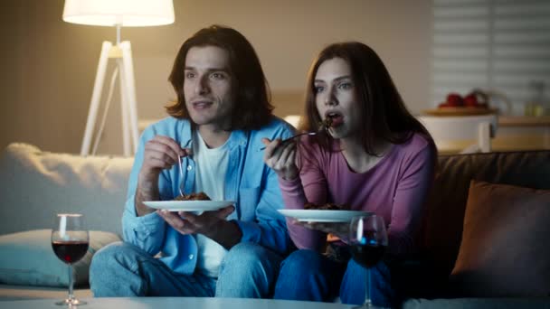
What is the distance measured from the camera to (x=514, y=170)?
2.40 m

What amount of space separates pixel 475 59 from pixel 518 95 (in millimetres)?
412

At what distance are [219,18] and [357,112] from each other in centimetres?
401

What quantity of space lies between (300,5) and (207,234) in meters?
4.25

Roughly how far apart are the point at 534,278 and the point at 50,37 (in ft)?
12.2

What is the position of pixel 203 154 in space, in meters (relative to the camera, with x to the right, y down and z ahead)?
(-0.20, 0.00, 2.31)

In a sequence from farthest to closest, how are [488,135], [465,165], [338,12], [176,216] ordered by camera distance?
[338,12]
[488,135]
[465,165]
[176,216]

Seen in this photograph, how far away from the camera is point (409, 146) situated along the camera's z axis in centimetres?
219

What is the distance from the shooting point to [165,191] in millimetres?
2287

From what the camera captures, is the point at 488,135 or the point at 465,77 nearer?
the point at 488,135

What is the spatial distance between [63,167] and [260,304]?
4.68 feet

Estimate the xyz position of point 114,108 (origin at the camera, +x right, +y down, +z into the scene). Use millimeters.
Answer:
(-1183, -337, 6035)

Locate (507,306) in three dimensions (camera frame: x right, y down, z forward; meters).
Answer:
(0.52, 0.34, 1.85)

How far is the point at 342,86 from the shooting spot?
2.25 m

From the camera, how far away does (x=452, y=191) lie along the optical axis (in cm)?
241

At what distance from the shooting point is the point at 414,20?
19.8ft

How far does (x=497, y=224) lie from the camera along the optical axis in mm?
2156

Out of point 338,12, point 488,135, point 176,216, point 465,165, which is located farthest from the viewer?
point 338,12

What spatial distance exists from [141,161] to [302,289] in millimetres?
638

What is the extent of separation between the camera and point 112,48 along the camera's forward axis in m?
3.95

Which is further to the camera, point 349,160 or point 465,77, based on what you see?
point 465,77

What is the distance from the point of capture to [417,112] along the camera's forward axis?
19.9 feet

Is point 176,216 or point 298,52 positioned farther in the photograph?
point 298,52
